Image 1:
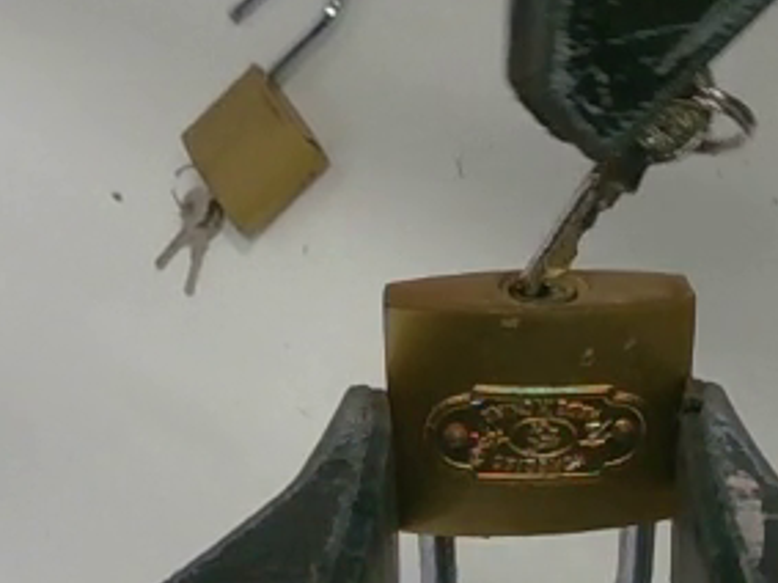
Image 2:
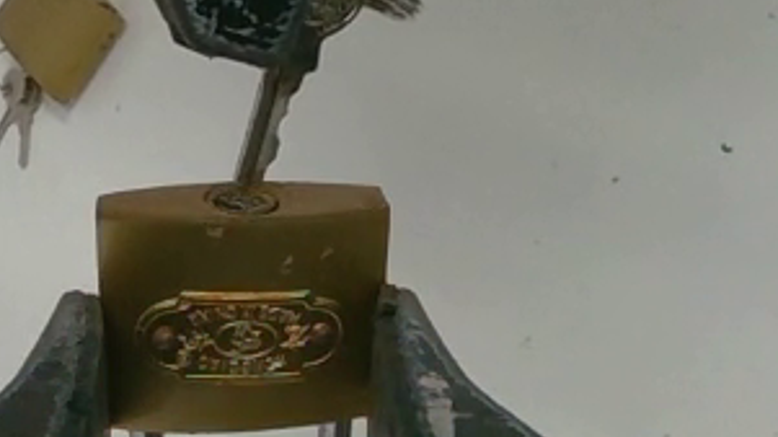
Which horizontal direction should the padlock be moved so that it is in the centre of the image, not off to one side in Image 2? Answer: Right.
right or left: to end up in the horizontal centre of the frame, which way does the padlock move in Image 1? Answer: Left.
